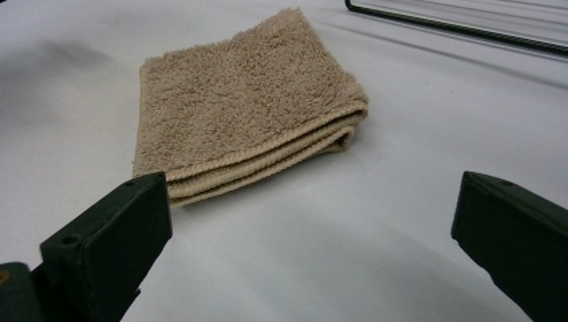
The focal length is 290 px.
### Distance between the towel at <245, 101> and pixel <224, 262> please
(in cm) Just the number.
9.2

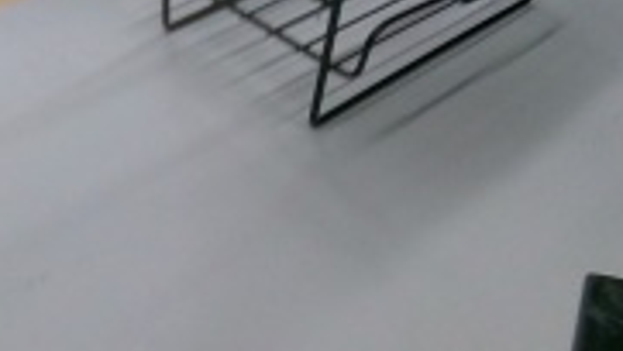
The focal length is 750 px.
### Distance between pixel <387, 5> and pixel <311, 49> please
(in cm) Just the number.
7.1

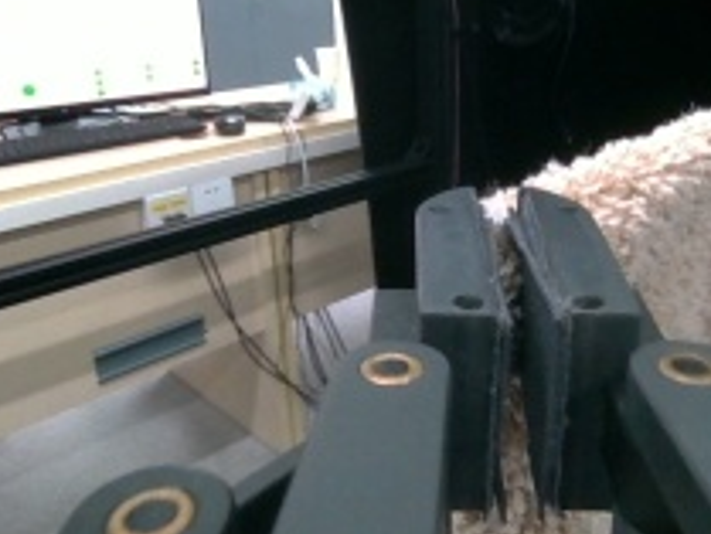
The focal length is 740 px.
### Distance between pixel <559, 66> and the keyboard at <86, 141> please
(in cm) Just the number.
88.1

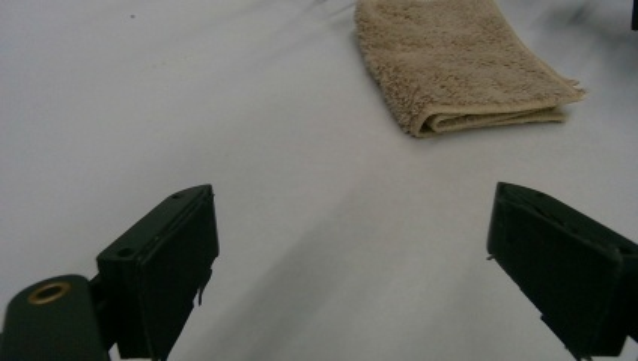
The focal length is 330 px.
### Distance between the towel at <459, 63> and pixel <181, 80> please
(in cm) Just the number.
18.9

